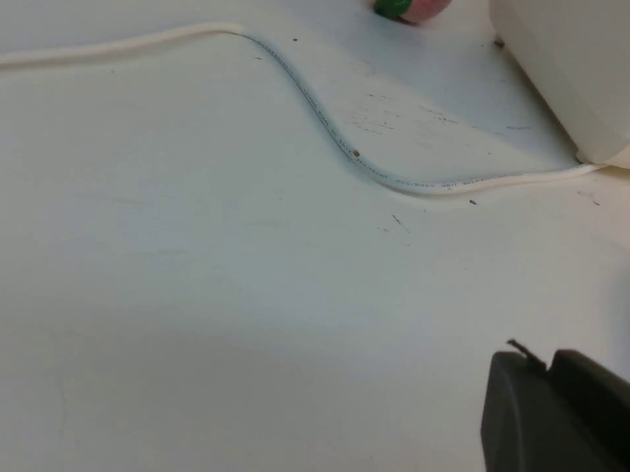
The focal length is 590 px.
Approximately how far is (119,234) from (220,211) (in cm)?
4.6

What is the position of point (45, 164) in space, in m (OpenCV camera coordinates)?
(-0.109, -0.029, 0.241)

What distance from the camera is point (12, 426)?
168mm

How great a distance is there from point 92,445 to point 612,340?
0.242m

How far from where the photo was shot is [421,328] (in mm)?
254

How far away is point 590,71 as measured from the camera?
14.91 inches

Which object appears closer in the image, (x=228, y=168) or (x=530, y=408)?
(x=530, y=408)

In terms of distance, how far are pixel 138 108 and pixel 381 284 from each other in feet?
0.475

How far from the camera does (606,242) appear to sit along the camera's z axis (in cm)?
35.2

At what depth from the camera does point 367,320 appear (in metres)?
0.246

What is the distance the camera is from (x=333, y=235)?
0.275 m

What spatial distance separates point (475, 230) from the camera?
31.8cm

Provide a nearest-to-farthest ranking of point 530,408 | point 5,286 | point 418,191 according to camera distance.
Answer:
1. point 530,408
2. point 5,286
3. point 418,191

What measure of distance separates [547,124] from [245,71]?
22.7cm

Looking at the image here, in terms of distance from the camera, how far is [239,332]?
0.218 m

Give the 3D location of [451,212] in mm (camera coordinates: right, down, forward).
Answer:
(74, -13, 322)

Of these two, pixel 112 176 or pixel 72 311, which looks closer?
pixel 72 311

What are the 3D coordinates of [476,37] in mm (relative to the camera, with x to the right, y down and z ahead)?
(139, -172, 517)

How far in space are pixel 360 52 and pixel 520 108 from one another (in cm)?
12.5

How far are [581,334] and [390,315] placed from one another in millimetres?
103

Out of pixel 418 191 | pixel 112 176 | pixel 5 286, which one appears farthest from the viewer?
pixel 418 191

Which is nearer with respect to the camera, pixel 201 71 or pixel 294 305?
pixel 294 305

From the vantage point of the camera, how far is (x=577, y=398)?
0.318 feet
